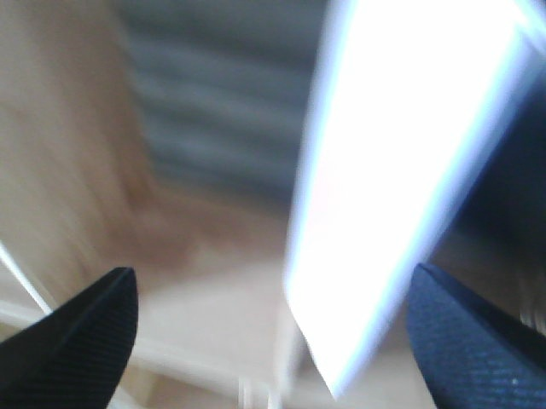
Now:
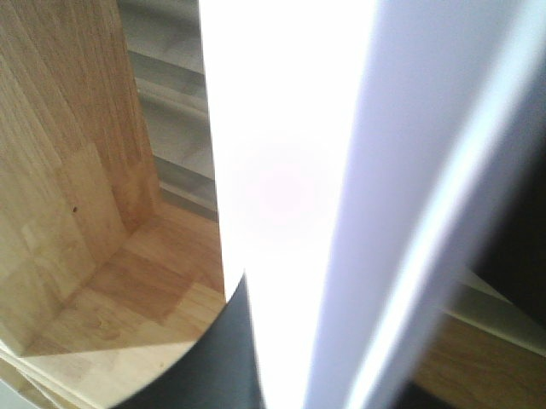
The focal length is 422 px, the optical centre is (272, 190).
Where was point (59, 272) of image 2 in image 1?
[85, 243]
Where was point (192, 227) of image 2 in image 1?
[182, 199]
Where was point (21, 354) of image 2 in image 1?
hidden
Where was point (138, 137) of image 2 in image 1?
[133, 125]
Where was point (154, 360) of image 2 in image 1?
[175, 303]
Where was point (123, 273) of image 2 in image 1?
[132, 241]
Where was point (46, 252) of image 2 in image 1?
[77, 226]
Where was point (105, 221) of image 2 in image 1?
[114, 198]
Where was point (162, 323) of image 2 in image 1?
[175, 275]
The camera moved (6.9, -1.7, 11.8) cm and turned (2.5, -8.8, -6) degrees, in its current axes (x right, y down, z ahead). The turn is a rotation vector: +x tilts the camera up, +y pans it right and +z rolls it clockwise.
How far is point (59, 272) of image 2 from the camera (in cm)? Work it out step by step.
In image 1: (85, 243)
Lens distortion: small
Without the rotation = (85, 243) rotated by (-2.5, 8.8, 6) degrees = (152, 243)
Disparity in x = 152 - 59 = 93 px
Pixels from centre = 152 - 272 = -120 px
Depth = (focal length × move right - pixels from centre × move ahead) / disparity = (422 × 6.9 - (-120) × 11.8) / 93 = (2911.8 - (-1416)) / 93 = 4327.8 / 93 = 46.5 cm
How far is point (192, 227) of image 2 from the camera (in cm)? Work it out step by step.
In image 1: (182, 199)
Lens distortion: small
Without the rotation = (182, 199) rotated by (-2.5, 8.8, 6) degrees = (247, 211)
Disparity in x = 247 - 192 = 55 px
Pixels from centre = 247 - 272 = -25 px
Depth = (focal length × move right - pixels from centre × move ahead) / disparity = (422 × 6.9 - (-25) × 11.8) / 55 = (2911.8 - (-295)) / 55 = 3206.8 / 55 = 58.3 cm
